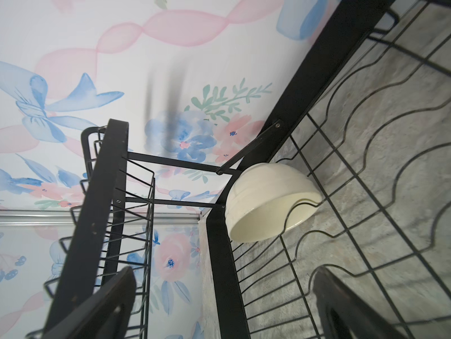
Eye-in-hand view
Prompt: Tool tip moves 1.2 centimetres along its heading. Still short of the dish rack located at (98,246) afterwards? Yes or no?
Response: yes

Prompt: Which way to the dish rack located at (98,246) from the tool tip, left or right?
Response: left

